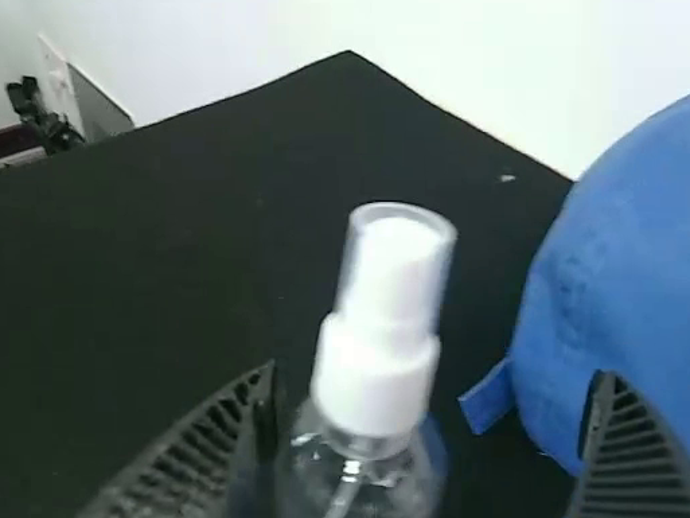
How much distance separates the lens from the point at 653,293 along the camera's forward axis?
189 millimetres

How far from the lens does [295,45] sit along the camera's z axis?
52.9cm

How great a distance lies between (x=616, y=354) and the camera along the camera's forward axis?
19.6 centimetres

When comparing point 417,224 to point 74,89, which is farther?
point 74,89

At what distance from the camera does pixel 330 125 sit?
378 millimetres

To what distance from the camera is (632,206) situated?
20.4 cm

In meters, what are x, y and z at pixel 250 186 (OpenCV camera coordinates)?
(-0.051, -0.040, 0.334)

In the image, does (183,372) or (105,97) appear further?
(105,97)

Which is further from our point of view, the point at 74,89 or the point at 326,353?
the point at 74,89

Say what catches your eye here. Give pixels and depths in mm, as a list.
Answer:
- blue cap [675,269]: 186 mm

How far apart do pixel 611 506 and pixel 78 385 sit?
8.39 inches

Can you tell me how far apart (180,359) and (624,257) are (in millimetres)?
173

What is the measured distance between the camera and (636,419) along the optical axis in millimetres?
105

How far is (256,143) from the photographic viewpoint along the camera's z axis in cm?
36.2

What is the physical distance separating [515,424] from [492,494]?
33 millimetres

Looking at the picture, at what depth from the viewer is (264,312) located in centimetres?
27.3

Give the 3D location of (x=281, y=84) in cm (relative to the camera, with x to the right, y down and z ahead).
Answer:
(-4.2, -11.6, 40.9)

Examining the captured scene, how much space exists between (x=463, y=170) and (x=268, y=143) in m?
0.115
